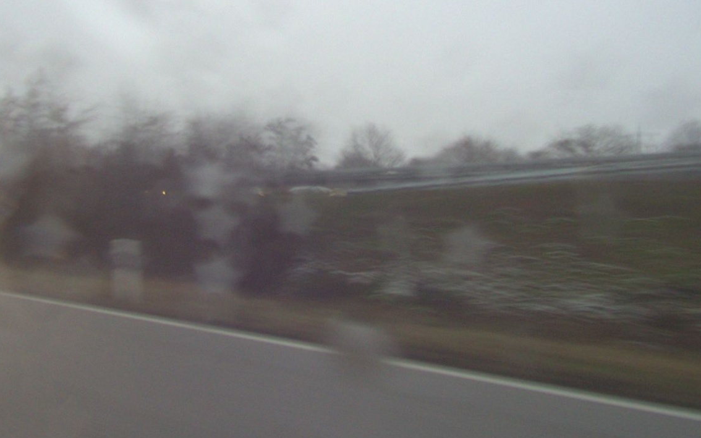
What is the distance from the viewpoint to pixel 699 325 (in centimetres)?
1185

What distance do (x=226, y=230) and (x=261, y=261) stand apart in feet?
10.8

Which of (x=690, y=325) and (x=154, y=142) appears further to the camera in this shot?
(x=154, y=142)

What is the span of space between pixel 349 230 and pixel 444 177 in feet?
14.8

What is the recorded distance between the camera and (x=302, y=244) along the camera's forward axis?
66.7ft

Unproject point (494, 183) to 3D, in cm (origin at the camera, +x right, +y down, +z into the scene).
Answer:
(426, -104, 1950)

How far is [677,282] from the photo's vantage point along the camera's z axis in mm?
13751

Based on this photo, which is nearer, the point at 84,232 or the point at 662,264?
the point at 662,264

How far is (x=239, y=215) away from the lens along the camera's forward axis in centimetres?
1670

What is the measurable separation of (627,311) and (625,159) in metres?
7.12

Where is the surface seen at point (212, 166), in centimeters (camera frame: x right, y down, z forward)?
(-350, -129, 1530)

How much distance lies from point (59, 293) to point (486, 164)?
14892mm

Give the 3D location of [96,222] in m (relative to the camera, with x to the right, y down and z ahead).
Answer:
(-7.25, 0.10, 16.78)

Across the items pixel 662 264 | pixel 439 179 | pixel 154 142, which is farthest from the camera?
pixel 439 179

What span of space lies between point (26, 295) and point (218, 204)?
22.9 feet

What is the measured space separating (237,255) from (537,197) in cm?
927

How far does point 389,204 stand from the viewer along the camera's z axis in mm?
20392

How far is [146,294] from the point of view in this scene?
10121 millimetres

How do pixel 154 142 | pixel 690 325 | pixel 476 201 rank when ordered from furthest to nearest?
pixel 476 201
pixel 154 142
pixel 690 325

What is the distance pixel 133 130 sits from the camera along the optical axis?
1750cm

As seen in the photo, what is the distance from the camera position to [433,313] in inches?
590

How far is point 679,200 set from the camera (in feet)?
51.3

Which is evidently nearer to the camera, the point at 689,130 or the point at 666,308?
the point at 666,308
